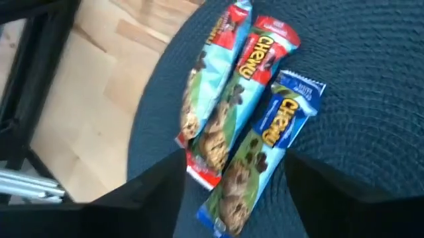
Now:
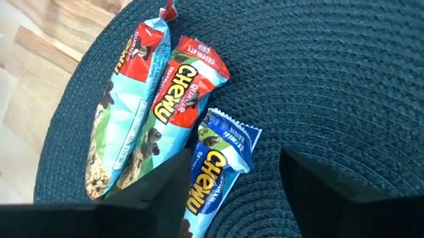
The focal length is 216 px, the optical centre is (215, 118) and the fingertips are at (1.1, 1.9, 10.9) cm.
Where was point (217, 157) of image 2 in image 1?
[290, 103]
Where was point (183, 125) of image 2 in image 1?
[261, 82]
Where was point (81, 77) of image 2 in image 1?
[170, 54]
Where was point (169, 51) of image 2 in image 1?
[249, 27]
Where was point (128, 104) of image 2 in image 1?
[217, 67]
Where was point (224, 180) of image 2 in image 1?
[295, 122]
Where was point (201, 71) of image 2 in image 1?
[277, 40]
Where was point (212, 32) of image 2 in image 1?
[282, 13]
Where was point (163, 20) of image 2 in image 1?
[249, 2]
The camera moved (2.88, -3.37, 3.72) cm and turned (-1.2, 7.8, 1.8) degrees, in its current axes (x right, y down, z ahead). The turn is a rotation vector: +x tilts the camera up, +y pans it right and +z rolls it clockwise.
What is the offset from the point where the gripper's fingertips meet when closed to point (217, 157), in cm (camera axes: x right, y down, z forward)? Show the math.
Same point in image 1: (290, 103)
Lens distortion: small
Corrected for the turn = (290, 103) rotated by (1.2, -7.8, -1.8) degrees = (258, 97)
Disparity in y = 97 − 157 = -60 px
Pixels from centre = 97 − 118 = -21 px
Depth = (focal length × move down − pixels from centre × move ahead) / disparity = (216 × (-3.37) − (-21) × 3.72) / (-60) = (-727.92 − (-78.12)) / (-60) = -649.8 / (-60) = 10.8 cm
Right of the camera = (x − centre x) × depth / focal length = (217 − 215) × 10.8 / 216 = 0.1 cm
Down from the camera = (y − centre y) × depth / focal length = (157 − 118) × 10.8 / 216 = 2.0 cm
From the fingertips = (right, down, depth) − fingertips = (0.1, 2.0, 10.8) − (1.1, 1.9, 10.9) = (-1.0, 0.1, -0.1) cm
Between the fingers? yes
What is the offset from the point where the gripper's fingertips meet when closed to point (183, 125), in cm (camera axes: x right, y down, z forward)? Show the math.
Same point in image 1: (261, 82)
Lens distortion: small
Corrected for the turn = (261, 82) rotated by (1.2, -7.8, -1.8) degrees = (230, 77)
Disparity in y = 77 − 125 = -48 px
Pixels from centre = 77 − 118 = -41 px
Depth = (focal length × move down − pixels from centre × move ahead) / disparity = (216 × (-3.37) − (-41) × 3.72) / (-48) = (-727.92 − (-152.52)) / (-48) = -575.4 / (-48) = 12.0 cm
Right of the camera = (x − centre x) × depth / focal length = (183 − 215) × 12.0 / 216 = -1.8 cm
Down from the camera = (y − centre y) × depth / focal length = (125 − 118) × 12.0 / 216 = 0.4 cm
From the fingertips = (right, down, depth) − fingertips = (-1.8, 0.4, 12.0) − (1.1, 1.9, 10.9) = (-2.9, -1.5, 1.1) cm
Between the fingers? no
